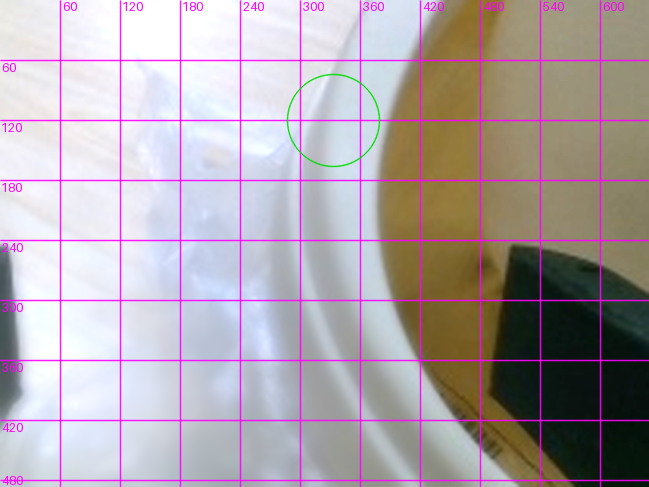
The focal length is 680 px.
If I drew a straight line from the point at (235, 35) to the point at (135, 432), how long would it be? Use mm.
About 199mm
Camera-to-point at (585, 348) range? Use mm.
About 87mm
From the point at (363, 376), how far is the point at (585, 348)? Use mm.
About 26mm
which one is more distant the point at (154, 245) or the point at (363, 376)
The point at (154, 245)
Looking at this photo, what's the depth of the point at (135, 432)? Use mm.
About 212mm
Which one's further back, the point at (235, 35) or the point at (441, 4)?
The point at (235, 35)
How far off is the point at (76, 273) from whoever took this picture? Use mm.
About 242mm
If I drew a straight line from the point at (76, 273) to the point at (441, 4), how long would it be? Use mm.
About 187mm
